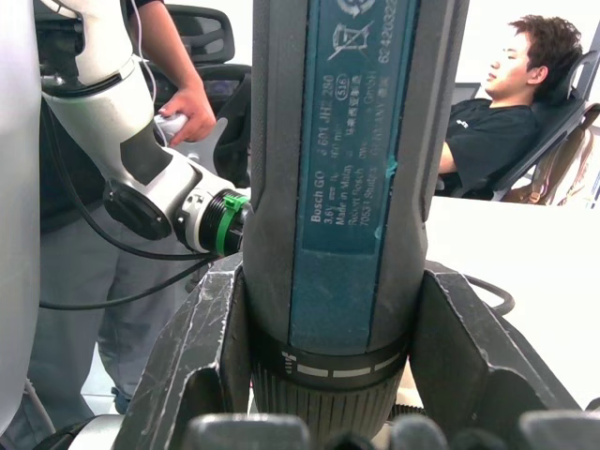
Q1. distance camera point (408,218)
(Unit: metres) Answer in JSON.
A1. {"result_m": 0.065}

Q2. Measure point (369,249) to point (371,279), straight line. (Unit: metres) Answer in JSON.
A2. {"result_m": 0.006}

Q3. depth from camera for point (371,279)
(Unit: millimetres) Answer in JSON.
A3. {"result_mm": 67}

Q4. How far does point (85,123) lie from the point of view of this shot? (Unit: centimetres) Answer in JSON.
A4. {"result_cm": 24.9}

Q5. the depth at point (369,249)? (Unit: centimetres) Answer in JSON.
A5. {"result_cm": 6.5}

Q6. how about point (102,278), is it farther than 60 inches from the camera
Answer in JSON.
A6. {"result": false}

